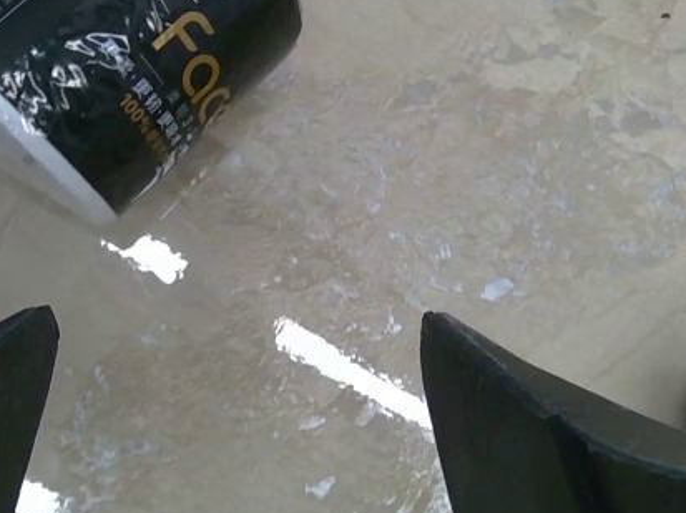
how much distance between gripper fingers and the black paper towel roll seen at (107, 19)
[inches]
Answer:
4.0 in
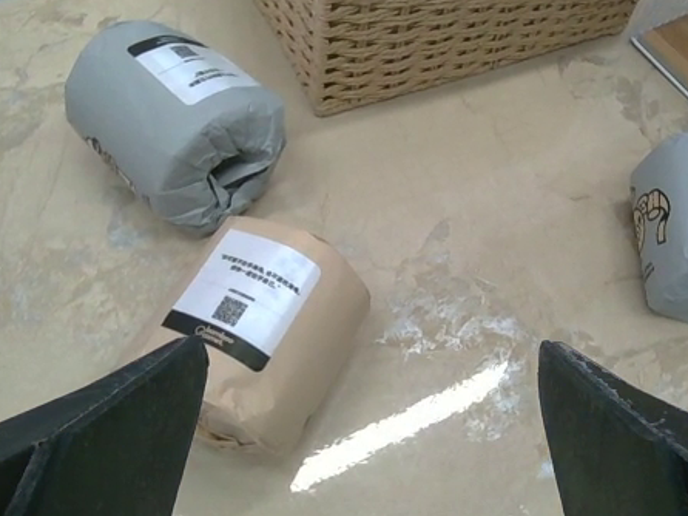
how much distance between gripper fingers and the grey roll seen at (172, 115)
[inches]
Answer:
11.2 in
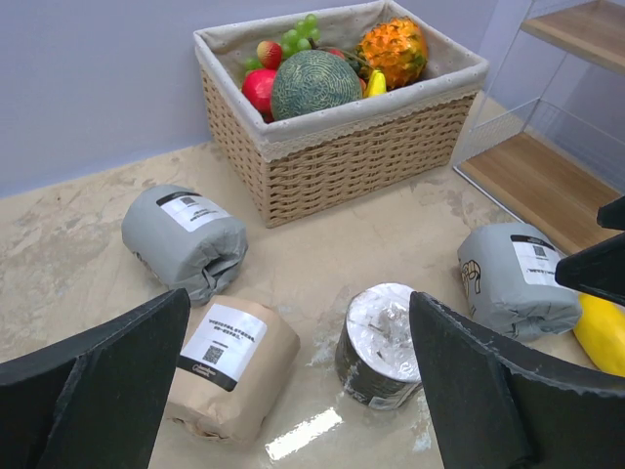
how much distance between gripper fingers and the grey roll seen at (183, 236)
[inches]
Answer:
11.8 in
